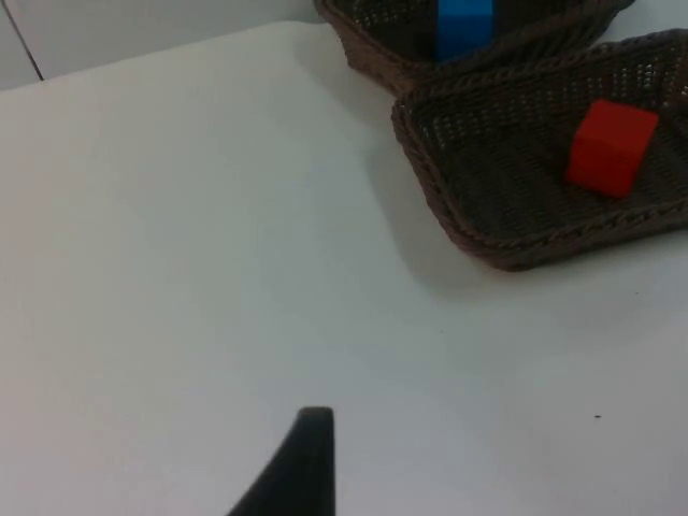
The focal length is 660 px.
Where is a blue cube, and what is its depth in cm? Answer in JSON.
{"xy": [467, 20], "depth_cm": 60.4}
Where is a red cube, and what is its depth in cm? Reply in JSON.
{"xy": [615, 131], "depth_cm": 49.8}
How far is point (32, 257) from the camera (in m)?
0.543
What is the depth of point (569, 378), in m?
0.441
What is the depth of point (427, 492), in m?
0.399
